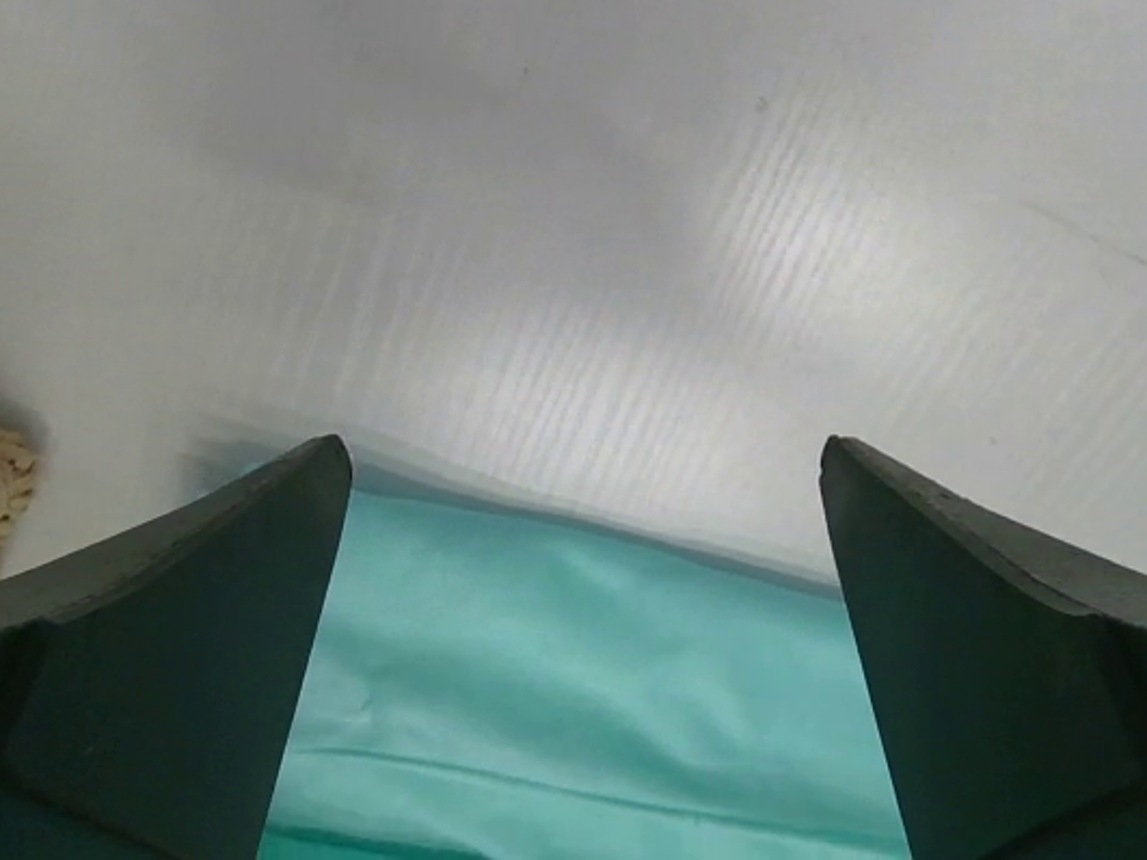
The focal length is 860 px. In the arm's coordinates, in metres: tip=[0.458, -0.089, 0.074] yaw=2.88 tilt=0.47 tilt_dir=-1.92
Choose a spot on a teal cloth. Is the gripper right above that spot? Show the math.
Teal cloth: pixel (534, 688)
Spot straight below the gripper: (568, 324)
Gap right in the image ≈ -0.011 m
Gap up in the image ≈ -0.111 m
Image right, in the arm's axes = (cos(yaw), sin(yaw)) = (cos(2.88), sin(2.88)) = (-0.966, 0.259)
Image up, in the arm's axes = (-sin(yaw), cos(yaw)) = (-0.259, -0.966)
Move = gap right × image right + gap up × image up = -0.011 × (-0.966, 0.259) + (-0.111) × (-0.259, -0.966) = (0.039, 0.104) m
Target = tip + move = (0.458, -0.089) + (0.039, 0.104) = (0.497, 0.015) m
Length of the move = √(0.039² + 0.104²) = 0.111 m
Lined up (within 0.02 m)? 0.111 ≥ 0.02, so no
